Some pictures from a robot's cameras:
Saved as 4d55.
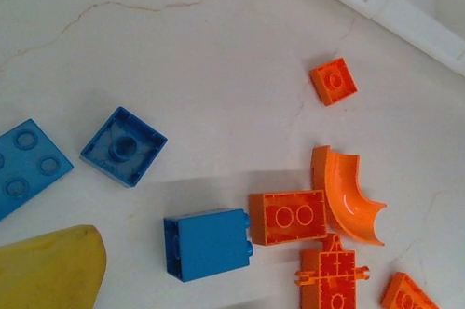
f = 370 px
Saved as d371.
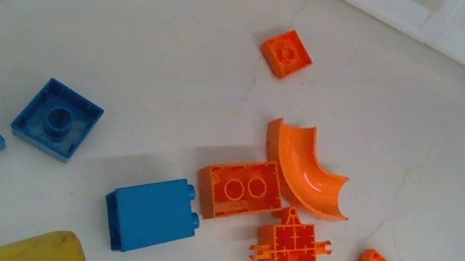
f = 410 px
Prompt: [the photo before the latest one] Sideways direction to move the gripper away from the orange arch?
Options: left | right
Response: left

